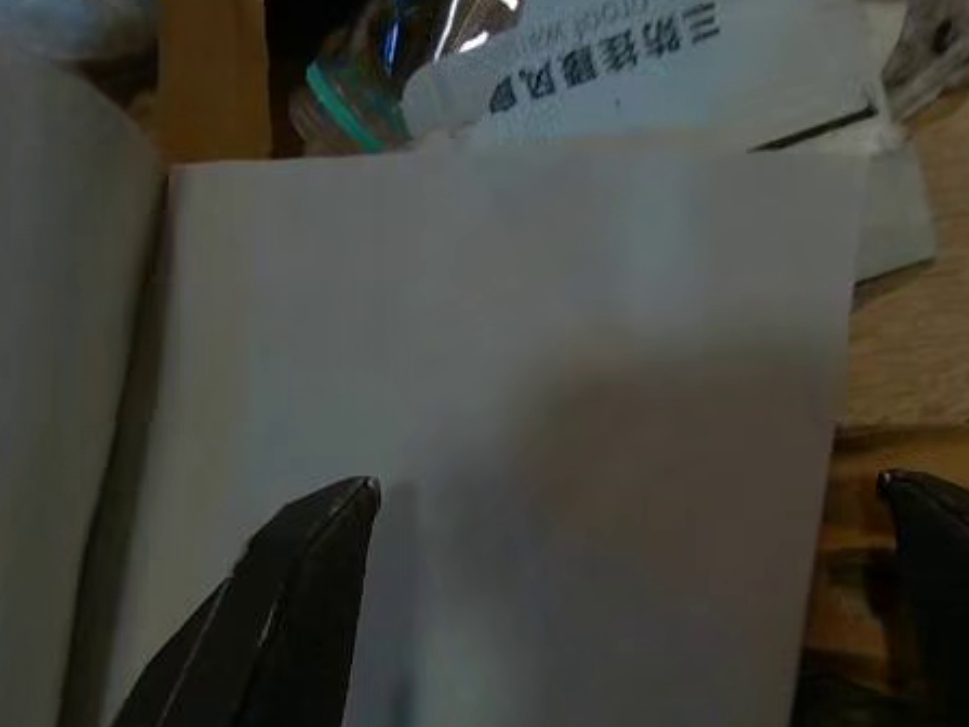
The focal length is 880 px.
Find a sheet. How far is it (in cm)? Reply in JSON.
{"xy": [576, 349], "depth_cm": 12.2}
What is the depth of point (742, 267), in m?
0.118
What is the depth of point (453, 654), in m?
0.116
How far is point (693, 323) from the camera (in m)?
0.117
